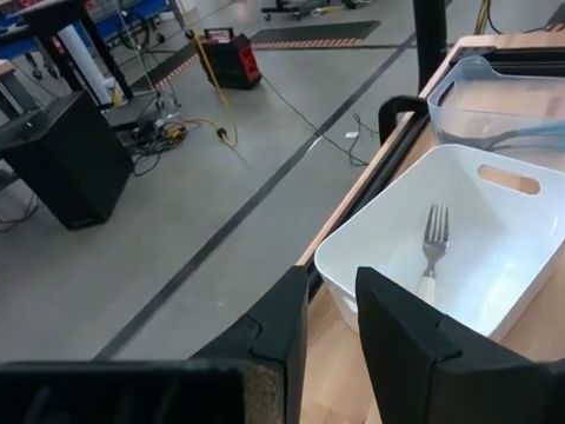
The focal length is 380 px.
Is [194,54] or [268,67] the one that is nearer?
[268,67]

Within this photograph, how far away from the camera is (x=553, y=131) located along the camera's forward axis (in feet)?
1.398

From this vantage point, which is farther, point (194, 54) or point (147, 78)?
point (194, 54)

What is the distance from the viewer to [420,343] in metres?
0.062

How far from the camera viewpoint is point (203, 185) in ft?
7.222

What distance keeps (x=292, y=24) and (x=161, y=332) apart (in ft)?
11.526

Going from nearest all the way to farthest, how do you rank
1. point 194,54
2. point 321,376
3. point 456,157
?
1. point 321,376
2. point 456,157
3. point 194,54

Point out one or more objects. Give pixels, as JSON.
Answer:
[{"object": "clear bin", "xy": [549, 100]}]

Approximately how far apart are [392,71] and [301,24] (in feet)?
5.576

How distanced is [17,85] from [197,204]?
1226 millimetres

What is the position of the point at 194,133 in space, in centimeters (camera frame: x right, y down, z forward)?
(-61.9, -55.3, 272.7)

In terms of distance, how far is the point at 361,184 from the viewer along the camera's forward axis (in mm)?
461

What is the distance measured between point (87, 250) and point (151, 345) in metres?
0.846

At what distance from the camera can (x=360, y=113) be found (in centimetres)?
229.6

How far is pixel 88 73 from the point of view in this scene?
3135 mm

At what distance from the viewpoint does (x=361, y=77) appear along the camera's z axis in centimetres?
266.2

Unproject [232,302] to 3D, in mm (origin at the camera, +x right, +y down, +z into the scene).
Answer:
(-196, 354, 1504)

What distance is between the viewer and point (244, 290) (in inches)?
60.44
